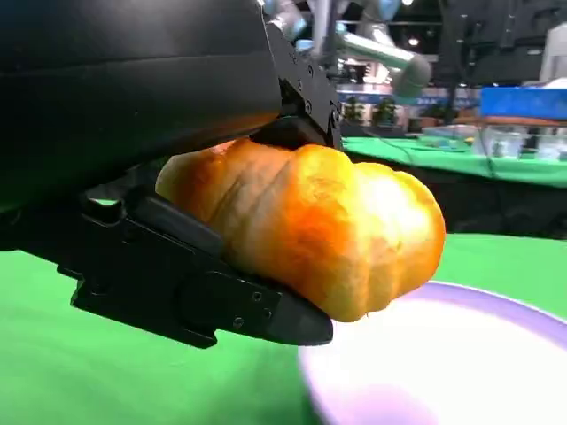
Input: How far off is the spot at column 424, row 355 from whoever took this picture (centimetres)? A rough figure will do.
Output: It's roughly 24 centimetres from the lens.
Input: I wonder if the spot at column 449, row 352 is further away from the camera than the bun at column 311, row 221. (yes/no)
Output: yes
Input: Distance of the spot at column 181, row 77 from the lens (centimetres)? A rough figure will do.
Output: About 7 centimetres.
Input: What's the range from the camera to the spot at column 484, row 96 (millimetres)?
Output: Somewhere near 960 millimetres.
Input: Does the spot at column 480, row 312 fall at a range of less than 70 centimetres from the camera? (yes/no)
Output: yes
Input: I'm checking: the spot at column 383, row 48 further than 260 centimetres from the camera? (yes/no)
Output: no
